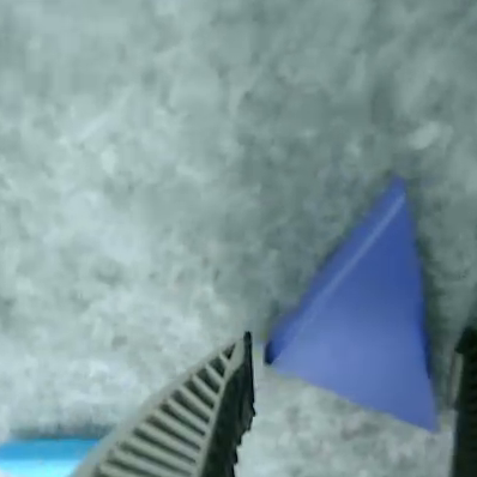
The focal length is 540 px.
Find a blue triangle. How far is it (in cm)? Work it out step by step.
Position in the image: (351, 339)
Edges: (282, 319), (423, 304)
Apparent span = √((423 − 282)² + (319 − 304)²) = 142 px
Real span ≈ 3.0 cm
Distance = focal length × real span ÷ apparent span = 540 × 3.0 ÷ 142 = 11.4 cm
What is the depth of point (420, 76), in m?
0.09
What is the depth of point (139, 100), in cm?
8.8
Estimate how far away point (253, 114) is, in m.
0.09
